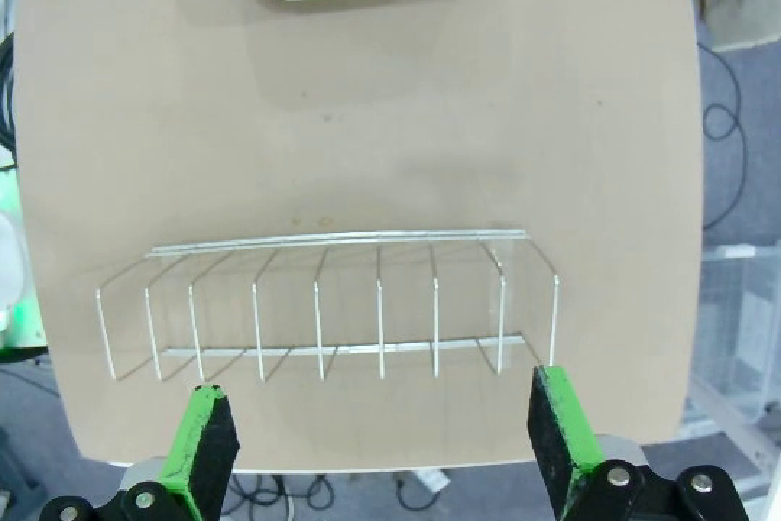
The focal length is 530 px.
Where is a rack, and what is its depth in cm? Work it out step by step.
Position in the image: (314, 285)
Edge pixels: (326, 234), (330, 372)
Size in the image = sqrt((330 - 326)**2 + (372 - 234)**2) = 138 px
Real size ~ 11.2 cm
Depth = focal length * real size / size in the image = 530 * 11.2 / 138 = 43.0 cm
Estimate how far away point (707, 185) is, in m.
1.246
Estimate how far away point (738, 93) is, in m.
1.189
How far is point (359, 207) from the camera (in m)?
0.395
